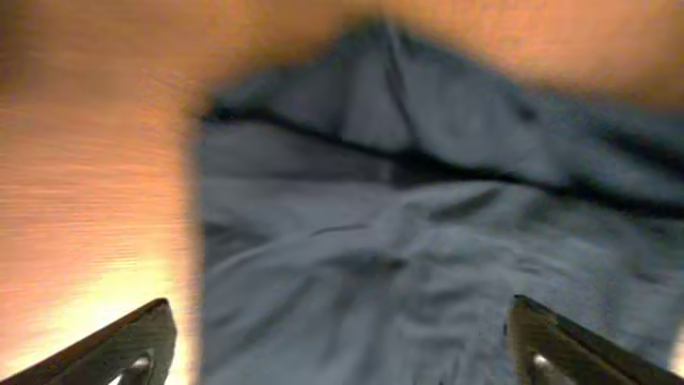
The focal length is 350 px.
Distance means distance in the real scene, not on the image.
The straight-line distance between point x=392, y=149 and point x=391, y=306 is 8.2 centimeters.
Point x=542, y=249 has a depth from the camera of 18.1 centimeters.
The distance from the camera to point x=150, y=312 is 8.0 centimeters.
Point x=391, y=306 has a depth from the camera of 18.3 centimeters.
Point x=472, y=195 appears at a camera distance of 17.4 centimeters.
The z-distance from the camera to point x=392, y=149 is 16.8 centimeters.
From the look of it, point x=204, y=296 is 17.7 centimeters from the camera.
